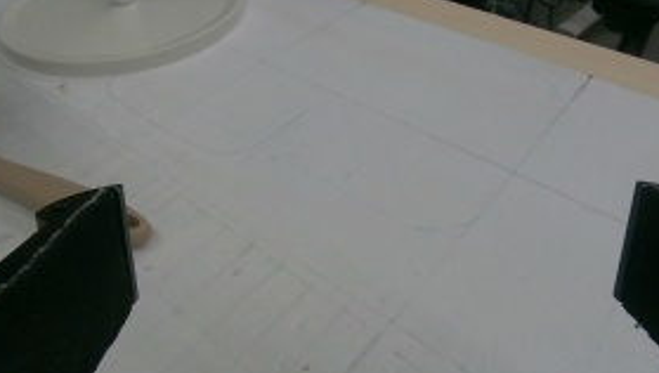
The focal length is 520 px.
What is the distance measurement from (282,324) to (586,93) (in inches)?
10.36

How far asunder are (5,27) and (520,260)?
0.434m

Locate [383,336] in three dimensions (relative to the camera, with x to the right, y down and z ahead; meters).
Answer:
(0.023, 0.064, 0.221)

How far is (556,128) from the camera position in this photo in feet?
1.060

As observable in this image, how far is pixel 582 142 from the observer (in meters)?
0.313

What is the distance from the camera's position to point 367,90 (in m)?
0.358

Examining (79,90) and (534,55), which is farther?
(534,55)

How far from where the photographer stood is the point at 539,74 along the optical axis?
368 millimetres

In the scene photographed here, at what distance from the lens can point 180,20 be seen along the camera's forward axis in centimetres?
41.8

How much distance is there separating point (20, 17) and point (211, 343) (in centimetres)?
36.8

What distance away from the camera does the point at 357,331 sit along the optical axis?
8.76 inches

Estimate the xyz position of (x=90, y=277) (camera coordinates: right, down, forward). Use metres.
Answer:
(-0.034, 0.013, 0.072)

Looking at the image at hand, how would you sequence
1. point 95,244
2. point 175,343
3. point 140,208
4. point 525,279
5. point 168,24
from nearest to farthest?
point 95,244, point 175,343, point 525,279, point 140,208, point 168,24

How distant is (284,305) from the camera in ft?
0.762

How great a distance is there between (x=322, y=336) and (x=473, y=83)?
0.222 meters

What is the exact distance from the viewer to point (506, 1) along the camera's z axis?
5.371 ft

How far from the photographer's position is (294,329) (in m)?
0.224

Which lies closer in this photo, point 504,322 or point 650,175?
point 504,322

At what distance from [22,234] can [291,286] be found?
0.484 ft

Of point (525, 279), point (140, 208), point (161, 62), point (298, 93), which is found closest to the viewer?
point (525, 279)

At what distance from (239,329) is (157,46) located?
0.836 feet

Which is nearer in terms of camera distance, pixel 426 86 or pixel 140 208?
pixel 140 208

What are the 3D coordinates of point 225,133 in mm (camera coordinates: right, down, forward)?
(-66, -34, 325)
